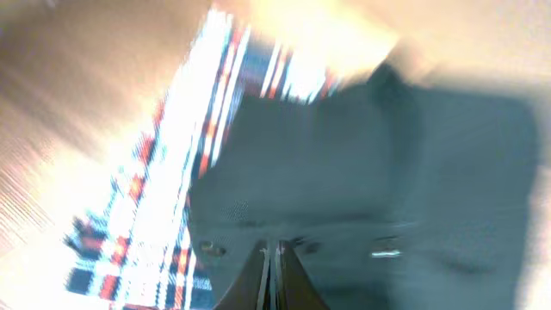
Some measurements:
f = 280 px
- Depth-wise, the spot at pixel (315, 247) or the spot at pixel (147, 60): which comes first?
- the spot at pixel (315, 247)
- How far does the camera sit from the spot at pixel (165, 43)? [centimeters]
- about 26.3 centimeters
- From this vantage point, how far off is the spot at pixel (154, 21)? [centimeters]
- about 26.8 centimeters
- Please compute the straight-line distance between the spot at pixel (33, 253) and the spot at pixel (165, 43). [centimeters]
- about 20.2 centimeters
